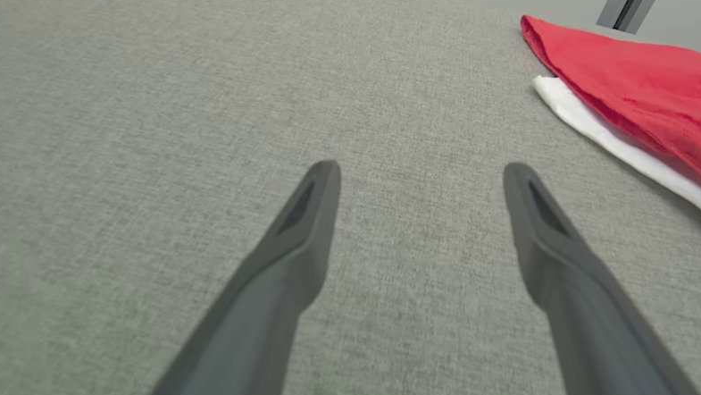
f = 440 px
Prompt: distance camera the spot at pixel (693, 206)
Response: 18.7 cm

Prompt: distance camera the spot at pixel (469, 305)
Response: 15.4 cm

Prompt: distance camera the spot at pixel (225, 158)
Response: 19.4 cm

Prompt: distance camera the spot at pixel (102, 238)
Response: 16.9 cm

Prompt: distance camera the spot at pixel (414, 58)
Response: 25.8 cm

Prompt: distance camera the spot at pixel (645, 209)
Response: 18.4 cm

